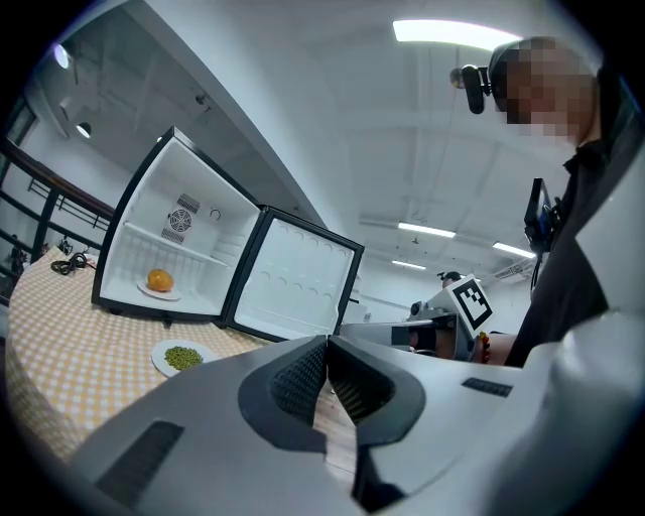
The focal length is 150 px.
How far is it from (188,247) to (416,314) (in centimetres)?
75.3

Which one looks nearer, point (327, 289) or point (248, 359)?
point (248, 359)

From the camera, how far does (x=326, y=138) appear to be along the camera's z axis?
210.2 centimetres

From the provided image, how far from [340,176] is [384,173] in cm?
97.7

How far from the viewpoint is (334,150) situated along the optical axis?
240.3 centimetres

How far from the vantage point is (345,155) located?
276.5 centimetres

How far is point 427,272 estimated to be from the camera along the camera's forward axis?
18.224 ft

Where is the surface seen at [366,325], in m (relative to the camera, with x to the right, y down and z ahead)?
(0.045, 0.072, 0.157)

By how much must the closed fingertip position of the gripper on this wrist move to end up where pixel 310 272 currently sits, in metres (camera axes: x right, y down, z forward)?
(-0.061, -0.005, 0.450)

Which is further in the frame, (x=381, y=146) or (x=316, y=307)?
(x=381, y=146)

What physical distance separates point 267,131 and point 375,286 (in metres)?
5.830

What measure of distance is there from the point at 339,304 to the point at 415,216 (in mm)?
4141

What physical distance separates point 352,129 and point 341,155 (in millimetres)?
549

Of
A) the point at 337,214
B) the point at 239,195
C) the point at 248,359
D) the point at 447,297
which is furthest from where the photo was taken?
the point at 337,214

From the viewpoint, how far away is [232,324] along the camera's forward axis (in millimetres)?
445

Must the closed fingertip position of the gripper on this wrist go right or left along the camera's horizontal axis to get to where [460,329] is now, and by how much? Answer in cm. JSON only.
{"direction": "right", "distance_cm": 13.3}

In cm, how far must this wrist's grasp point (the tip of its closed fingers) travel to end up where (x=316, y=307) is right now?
45.5

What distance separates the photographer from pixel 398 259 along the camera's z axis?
5735 mm

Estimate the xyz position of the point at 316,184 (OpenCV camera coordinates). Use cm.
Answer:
(-13.1, -117.4, 224.6)

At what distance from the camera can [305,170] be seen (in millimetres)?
1924

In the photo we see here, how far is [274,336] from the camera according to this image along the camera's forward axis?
463 mm

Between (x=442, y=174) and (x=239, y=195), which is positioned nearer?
(x=239, y=195)

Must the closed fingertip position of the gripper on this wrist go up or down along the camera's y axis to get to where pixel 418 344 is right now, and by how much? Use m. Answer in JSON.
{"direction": "down", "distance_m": 0.041}

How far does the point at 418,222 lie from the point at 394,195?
3.882 feet

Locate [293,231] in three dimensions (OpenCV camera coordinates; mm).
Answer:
(-118, -106, 559)

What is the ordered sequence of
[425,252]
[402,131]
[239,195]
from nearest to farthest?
[239,195], [402,131], [425,252]

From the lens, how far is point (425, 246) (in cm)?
467.9
